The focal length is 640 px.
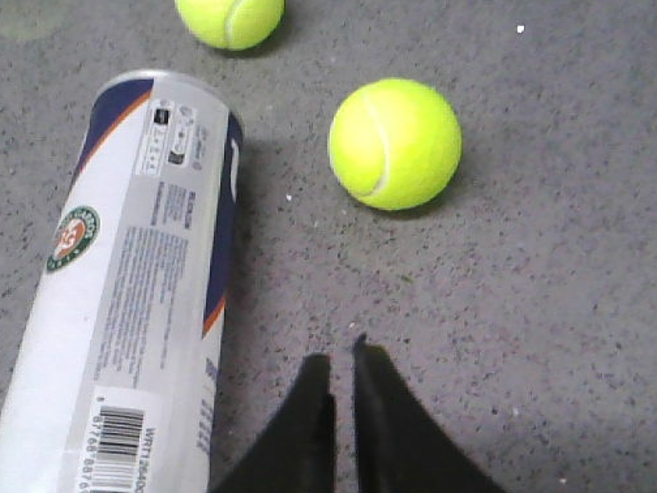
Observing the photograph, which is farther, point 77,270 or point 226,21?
point 226,21

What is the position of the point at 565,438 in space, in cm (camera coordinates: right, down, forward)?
(9.9, 8.0, 27.3)

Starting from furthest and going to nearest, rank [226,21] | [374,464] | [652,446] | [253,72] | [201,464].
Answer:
[253,72], [226,21], [652,446], [201,464], [374,464]

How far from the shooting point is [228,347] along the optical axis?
302 mm

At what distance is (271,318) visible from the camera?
0.309 metres

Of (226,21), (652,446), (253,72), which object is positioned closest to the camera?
(652,446)

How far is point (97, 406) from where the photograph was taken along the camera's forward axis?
215 millimetres

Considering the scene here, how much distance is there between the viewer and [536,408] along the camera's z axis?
0.280m

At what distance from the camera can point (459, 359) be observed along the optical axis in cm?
29.4

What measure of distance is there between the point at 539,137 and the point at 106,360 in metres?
0.264

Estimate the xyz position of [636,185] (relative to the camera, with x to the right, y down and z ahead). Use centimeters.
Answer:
(16.6, -3.3, 34.5)

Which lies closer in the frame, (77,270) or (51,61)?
(77,270)

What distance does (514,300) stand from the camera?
309 millimetres

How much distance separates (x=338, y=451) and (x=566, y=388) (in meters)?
0.223

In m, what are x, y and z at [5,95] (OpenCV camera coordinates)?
(-0.201, -0.094, 0.402)

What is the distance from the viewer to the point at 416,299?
1.021ft

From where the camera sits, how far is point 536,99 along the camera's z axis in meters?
0.384

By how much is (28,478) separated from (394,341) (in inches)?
6.26

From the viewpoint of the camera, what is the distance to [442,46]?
0.414 metres

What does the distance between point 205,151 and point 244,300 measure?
0.075m

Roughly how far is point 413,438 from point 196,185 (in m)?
0.210

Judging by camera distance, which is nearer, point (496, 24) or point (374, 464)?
point (374, 464)

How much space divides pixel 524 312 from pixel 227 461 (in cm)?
15.1
